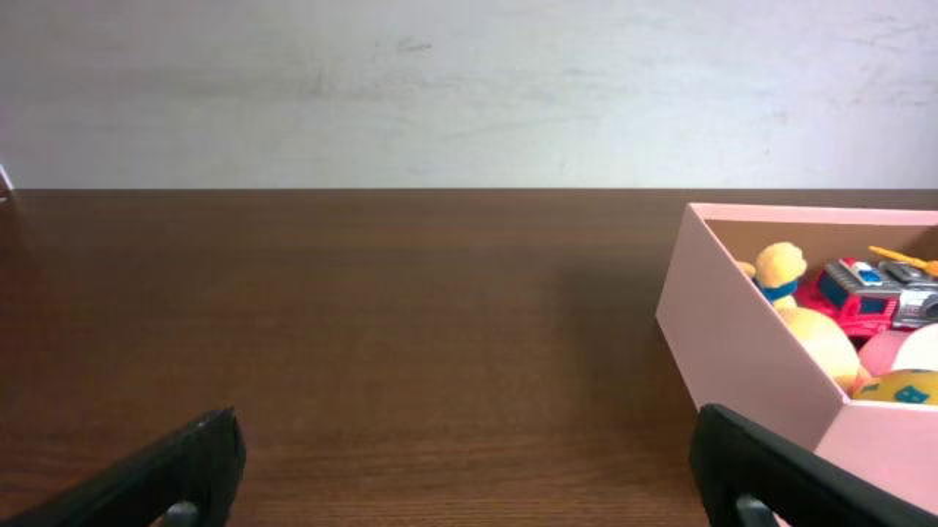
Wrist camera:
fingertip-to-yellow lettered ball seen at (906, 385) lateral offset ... 23.2 centimetres to the right
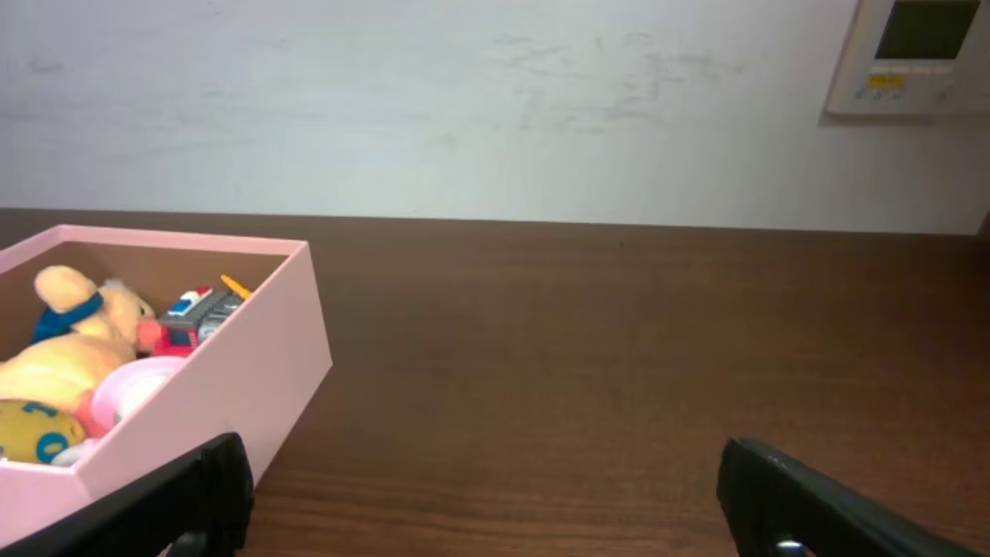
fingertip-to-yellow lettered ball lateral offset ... 22.2 centimetres to the left
